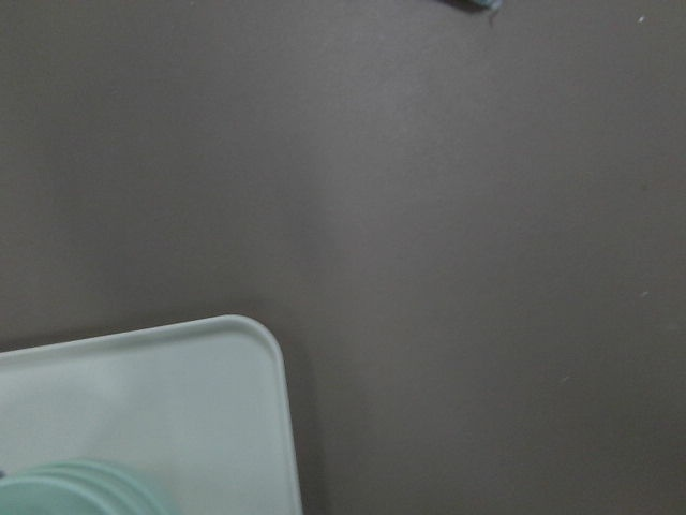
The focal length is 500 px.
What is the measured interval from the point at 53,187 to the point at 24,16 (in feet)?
0.435

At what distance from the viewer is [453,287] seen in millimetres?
328

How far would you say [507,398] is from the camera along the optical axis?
31.8 cm

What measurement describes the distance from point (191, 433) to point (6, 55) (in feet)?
0.986

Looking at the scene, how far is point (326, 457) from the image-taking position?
316 millimetres

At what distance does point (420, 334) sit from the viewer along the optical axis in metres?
0.325

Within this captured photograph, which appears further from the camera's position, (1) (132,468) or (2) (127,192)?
(2) (127,192)

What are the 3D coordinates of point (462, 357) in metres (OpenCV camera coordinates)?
(0.077, 0.066, 0.322)

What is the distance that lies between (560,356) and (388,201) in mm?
151

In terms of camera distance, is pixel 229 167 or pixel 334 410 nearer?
pixel 334 410

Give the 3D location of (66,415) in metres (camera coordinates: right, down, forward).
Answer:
(-0.180, 0.104, 0.321)

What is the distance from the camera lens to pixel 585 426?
0.315 metres

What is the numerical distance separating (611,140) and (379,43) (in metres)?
0.174

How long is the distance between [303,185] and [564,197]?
176 millimetres

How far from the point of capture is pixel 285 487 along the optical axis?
312 mm

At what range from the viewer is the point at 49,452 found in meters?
0.318

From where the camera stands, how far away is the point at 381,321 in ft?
1.070

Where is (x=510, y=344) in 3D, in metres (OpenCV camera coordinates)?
(0.108, 0.058, 0.323)

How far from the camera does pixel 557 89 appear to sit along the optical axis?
345 mm

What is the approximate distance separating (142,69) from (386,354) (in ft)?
0.864
